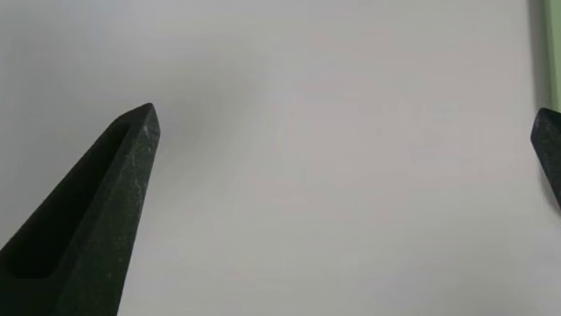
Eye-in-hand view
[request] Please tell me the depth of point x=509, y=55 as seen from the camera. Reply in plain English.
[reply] The range from the camera to point x=509, y=55 is 32.6 cm.
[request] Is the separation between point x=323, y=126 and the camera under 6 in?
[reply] nope
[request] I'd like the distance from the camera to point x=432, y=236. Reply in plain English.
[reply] From where the picture was taken, point x=432, y=236 is about 31.9 cm away.
